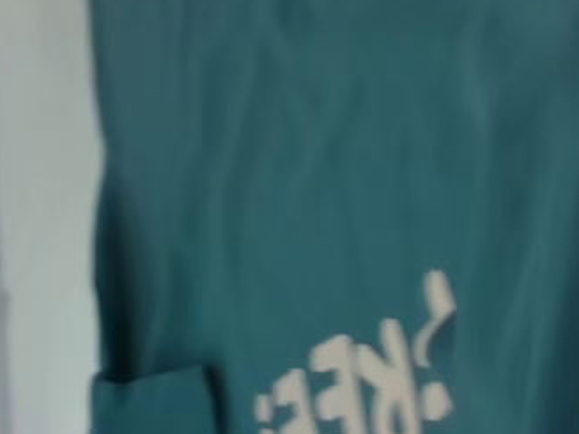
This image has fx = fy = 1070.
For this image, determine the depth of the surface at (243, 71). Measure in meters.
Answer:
0.516 m
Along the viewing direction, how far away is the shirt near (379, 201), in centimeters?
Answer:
40.3 cm
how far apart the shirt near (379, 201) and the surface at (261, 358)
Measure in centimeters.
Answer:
11.8 cm
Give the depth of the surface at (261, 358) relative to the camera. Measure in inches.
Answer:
19.1 in
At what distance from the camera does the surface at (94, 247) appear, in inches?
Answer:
26.4 in
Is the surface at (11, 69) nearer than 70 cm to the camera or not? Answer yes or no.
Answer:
no
